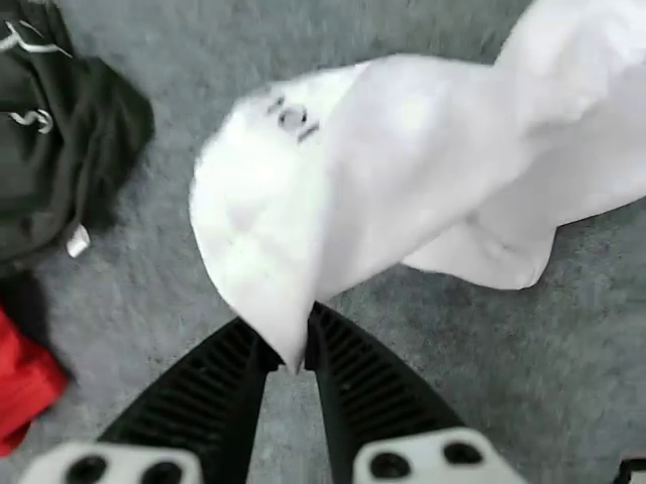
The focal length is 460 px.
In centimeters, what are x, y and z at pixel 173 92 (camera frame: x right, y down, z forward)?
(-8.6, -9.0, 28.5)

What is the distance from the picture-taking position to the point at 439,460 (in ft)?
0.236

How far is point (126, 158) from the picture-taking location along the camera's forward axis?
0.287 meters

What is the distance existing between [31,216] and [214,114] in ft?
0.411

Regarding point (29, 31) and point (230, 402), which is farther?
point (29, 31)

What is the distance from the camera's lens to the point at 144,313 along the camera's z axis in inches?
11.48

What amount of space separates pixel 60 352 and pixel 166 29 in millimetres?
214

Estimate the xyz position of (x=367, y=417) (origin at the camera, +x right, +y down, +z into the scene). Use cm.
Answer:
(1.1, 3.4, 8.7)

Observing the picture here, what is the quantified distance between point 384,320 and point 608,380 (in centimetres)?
14.0

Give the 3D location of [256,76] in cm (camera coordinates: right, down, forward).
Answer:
(-3.3, -9.8, 28.2)

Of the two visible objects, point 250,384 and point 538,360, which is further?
point 538,360

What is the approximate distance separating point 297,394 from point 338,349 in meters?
0.194

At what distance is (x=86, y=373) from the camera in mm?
295

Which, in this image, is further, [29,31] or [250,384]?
[29,31]

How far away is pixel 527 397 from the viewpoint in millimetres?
281

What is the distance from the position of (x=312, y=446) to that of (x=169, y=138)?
0.212m

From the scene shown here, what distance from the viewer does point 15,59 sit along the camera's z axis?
10.53 inches

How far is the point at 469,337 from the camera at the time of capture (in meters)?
0.282

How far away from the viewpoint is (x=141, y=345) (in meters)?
0.293

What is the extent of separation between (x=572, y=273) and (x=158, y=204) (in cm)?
25.7

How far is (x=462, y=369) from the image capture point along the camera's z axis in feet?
0.927
